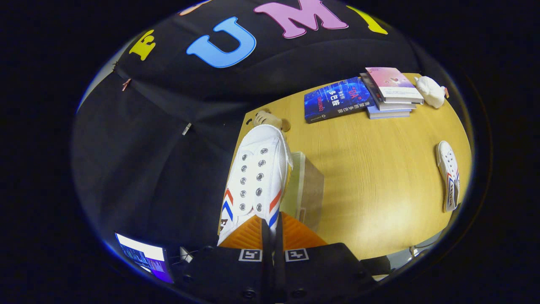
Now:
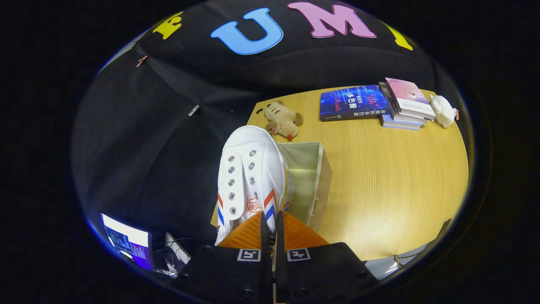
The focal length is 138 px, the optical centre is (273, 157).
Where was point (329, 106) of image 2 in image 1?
[313, 107]
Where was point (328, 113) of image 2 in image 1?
[312, 115]
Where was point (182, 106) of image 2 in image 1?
[175, 125]
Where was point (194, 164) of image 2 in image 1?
[196, 179]
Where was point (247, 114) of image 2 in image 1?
[238, 126]
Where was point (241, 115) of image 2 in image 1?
[233, 127]
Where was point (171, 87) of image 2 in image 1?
[162, 108]
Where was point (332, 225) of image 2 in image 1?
[329, 226]
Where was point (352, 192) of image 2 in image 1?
[346, 191]
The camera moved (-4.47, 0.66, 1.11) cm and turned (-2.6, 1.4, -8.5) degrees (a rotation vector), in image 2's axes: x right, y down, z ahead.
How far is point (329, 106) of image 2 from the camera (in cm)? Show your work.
Same point in image 1: (313, 107)
Lens distortion: too large to triangulate
Depth by eye: about 47.9 cm
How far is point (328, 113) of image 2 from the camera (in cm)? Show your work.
Same point in image 1: (312, 115)
Lens distortion: too large to triangulate
Depth by eye: about 46.6 cm
